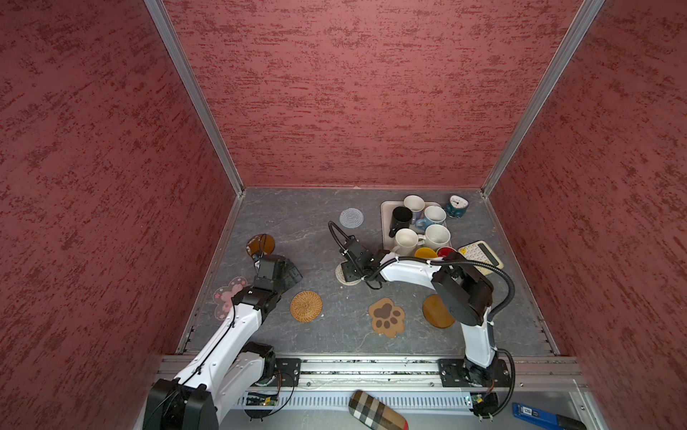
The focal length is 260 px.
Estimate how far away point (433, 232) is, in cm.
98.9
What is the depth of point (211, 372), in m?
0.44
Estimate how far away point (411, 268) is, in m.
0.59
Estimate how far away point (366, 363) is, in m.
0.79
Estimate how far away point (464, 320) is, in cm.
53.4
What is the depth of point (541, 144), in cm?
92.2
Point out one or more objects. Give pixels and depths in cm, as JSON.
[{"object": "rattan round coaster", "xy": [305, 306], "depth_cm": 88.6}, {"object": "dark amber round coaster", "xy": [256, 243], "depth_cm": 105.7}, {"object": "cork paw print coaster", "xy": [387, 318], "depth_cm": 85.9}, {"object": "plaid case", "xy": [365, 406], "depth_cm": 67.8}, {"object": "black mug", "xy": [403, 217], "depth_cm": 105.0}, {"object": "white mug back", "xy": [414, 202], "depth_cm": 109.6}]
